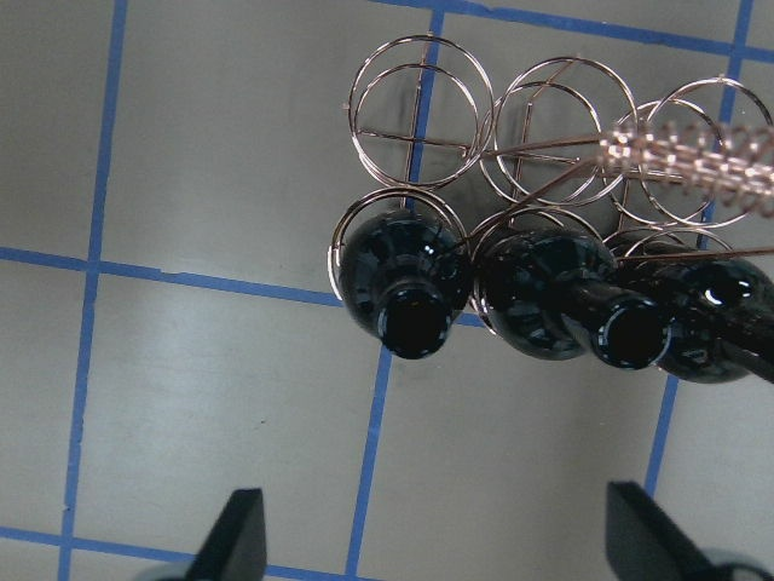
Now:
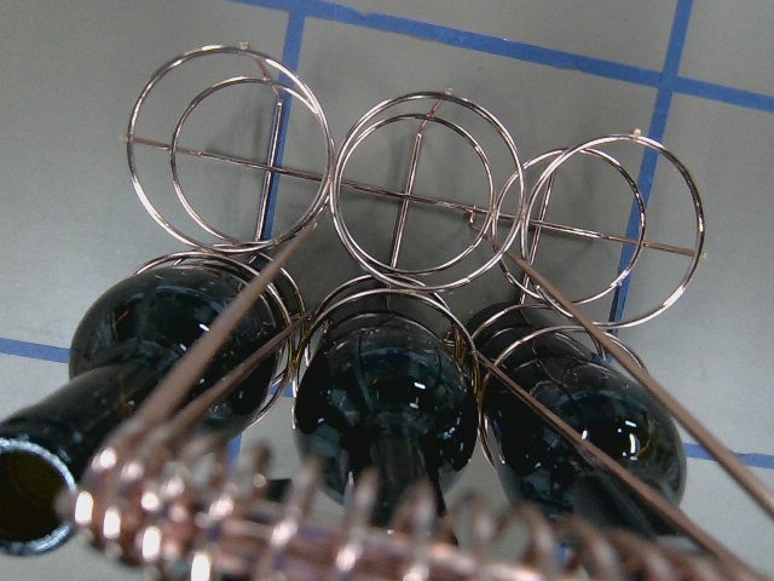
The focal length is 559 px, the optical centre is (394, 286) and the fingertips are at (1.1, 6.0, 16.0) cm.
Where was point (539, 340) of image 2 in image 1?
[655, 236]
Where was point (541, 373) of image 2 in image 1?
[657, 265]
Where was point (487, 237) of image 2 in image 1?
[599, 174]
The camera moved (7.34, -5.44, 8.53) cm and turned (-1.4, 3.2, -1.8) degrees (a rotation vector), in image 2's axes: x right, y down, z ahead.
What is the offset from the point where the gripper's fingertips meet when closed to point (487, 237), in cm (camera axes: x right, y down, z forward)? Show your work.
Match in image 1: (599, 174)
Lens distortion: small
Without the rotation = (599, 174) rotated by (1.4, -3.2, 1.8) degrees = (569, 168)
Shift in x = 569 - 487 = 82 px
Pixels from centre = 569 - 394 = 175 px
Depth = (focal length × move right - pixels from centre × move ahead) / shift = (559 × 7.34 - 175 × 8.53) / 82 = (4103.06 - 1492.75) / 82 = 2610.31 / 82 = 31.8 cm
Right of the camera = (x - centre x) × depth / focal length = (487 - 394) × 31.8 / 559 = 5.3 cm
Down from the camera = (y - centre y) × depth / focal length = (237 - 286) × 31.8 / 559 = -2.8 cm
Offset = (right, down, depth) - fingertips = (5.3, -2.8, 31.8) - (1.1, 6.0, 16.0) = (4.2, -8.8, 15.8) cm
Would closing now pinch that exact spot? no
